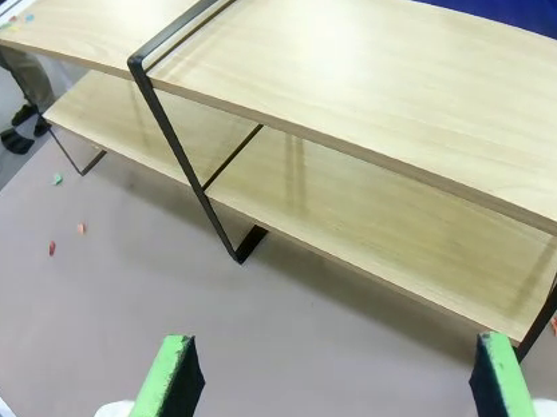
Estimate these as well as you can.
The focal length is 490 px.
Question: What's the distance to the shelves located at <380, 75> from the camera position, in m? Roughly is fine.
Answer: 0.37 m

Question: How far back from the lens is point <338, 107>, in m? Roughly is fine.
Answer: 0.36 m

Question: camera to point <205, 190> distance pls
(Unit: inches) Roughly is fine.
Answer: 23 in

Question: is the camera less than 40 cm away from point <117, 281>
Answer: no

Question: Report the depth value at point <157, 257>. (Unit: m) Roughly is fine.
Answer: 0.74 m

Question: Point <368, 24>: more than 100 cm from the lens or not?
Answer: no

